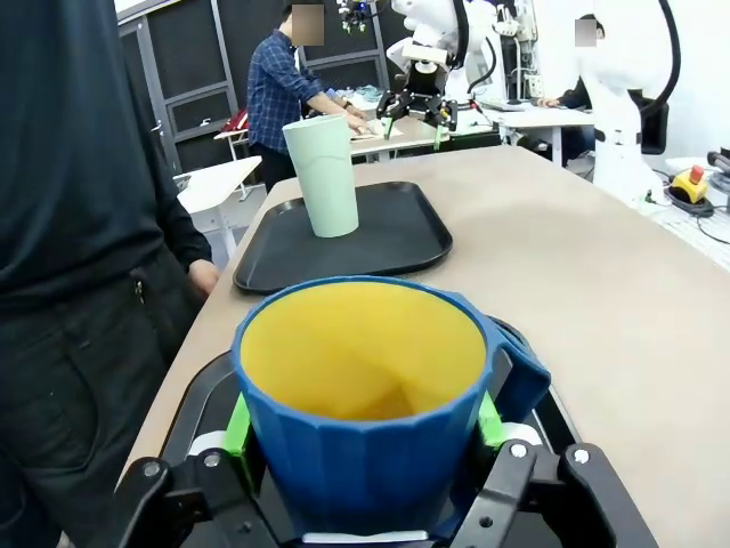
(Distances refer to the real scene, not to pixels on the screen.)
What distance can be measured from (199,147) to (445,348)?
16.341ft

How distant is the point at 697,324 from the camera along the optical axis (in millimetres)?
270

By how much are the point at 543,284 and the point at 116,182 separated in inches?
16.51

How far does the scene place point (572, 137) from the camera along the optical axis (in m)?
2.16

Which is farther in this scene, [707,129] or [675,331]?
[707,129]

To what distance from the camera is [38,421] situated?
0.24m

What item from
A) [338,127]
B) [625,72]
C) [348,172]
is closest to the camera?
[338,127]

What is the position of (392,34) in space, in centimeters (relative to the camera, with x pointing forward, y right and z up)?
(401.7, 31.6, 271.8)

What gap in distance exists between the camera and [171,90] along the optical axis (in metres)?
4.11

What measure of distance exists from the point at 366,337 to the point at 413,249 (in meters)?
0.34

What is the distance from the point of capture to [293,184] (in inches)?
33.75

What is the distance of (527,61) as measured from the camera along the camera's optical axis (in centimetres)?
406.1

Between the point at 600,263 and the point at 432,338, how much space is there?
0.34m

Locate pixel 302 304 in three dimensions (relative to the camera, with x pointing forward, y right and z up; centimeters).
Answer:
(13.4, -2.0, -0.8)

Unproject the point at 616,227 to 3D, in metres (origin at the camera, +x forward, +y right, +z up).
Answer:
(0.455, 0.320, 0.067)

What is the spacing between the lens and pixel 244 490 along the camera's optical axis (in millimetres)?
86

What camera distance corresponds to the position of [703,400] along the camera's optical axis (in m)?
0.21

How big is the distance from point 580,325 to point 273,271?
0.33 m

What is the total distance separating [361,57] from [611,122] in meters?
4.08

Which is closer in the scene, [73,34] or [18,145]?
[18,145]

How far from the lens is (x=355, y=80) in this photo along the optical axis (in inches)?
168.61

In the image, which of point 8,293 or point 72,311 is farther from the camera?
point 72,311

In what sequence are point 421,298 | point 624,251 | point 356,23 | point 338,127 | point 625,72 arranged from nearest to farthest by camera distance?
point 421,298, point 624,251, point 338,127, point 625,72, point 356,23
